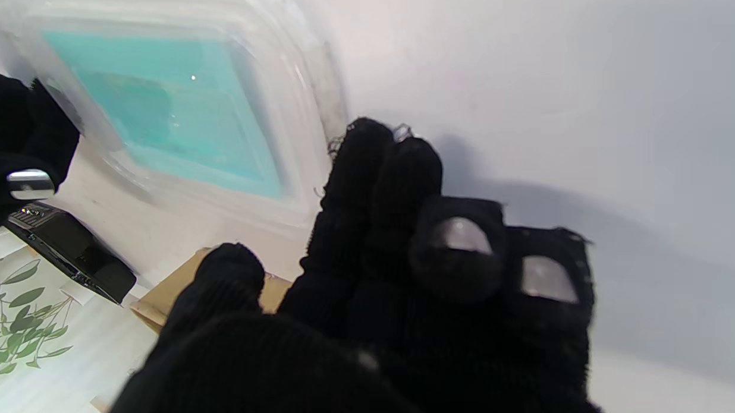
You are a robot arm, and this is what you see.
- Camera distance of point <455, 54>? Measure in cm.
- approximately 7.9 centimeters
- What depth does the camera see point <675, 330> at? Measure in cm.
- approximately 10.6 centimeters
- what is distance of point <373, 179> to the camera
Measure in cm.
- approximately 9.6 centimeters
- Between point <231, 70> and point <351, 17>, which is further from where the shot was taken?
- point <231, 70>
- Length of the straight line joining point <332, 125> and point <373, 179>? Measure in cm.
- approximately 2.8 centimeters
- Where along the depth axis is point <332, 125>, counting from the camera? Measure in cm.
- approximately 11.0 centimeters
